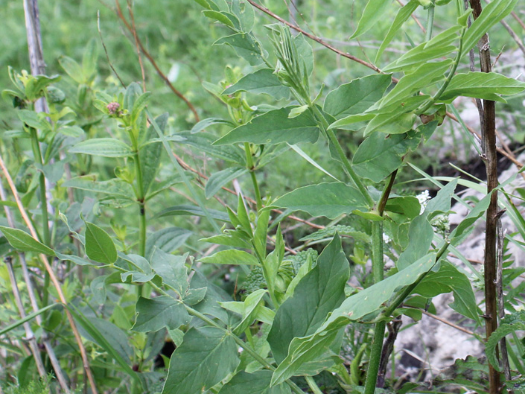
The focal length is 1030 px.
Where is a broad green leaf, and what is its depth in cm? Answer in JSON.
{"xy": [347, 316], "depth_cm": 51.1}
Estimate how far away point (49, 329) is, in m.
0.760
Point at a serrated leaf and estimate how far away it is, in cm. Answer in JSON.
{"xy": [275, 129], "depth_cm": 59.0}
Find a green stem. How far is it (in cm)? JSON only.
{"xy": [43, 203], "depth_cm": 75.3}
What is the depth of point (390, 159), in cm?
58.5
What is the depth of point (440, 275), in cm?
55.7
